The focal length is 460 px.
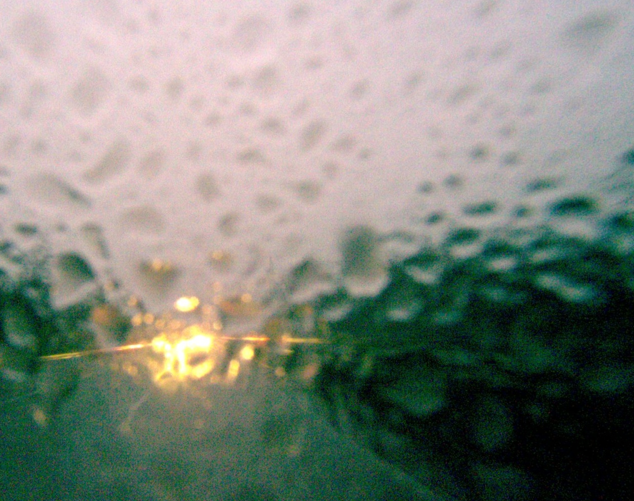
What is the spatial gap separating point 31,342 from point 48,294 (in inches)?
274

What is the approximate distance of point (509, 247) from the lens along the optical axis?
6667 cm

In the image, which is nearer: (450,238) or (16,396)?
(16,396)

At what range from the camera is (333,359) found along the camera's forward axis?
1368 centimetres

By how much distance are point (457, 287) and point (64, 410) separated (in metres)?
65.0

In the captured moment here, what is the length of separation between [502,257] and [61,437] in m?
64.3

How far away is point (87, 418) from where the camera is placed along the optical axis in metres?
8.46

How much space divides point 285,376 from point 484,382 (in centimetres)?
1019

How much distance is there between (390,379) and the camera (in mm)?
9739

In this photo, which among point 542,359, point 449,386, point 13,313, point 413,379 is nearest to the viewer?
point 542,359

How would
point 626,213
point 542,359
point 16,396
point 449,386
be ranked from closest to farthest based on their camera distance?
point 542,359
point 449,386
point 16,396
point 626,213

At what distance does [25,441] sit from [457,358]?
7.17 meters

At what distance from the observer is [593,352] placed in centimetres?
2590

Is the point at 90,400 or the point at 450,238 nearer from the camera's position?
the point at 90,400

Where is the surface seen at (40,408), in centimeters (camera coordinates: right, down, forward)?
(-671, 376, 960)

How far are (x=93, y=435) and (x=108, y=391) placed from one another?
701 cm

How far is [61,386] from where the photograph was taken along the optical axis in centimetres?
1453

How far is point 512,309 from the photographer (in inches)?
2018

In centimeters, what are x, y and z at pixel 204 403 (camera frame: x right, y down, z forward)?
(-254, 345, 983)

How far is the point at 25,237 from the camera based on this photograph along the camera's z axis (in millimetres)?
53834

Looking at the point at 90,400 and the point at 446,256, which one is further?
the point at 446,256

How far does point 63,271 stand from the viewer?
55666 mm

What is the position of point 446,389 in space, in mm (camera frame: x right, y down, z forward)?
(1975, 2241, 7747)
